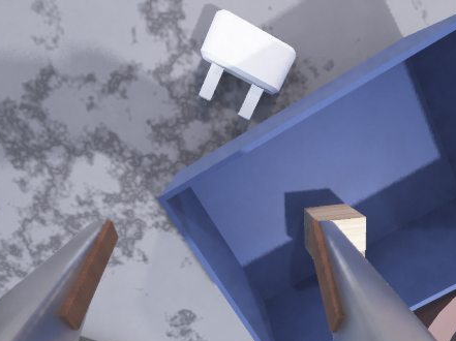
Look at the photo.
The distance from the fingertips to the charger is 90 millimetres.
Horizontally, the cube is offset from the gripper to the right.
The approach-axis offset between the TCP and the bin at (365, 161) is 80 millimetres.
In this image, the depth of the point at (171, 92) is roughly 154 millimetres.
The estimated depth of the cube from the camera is 148 millimetres.
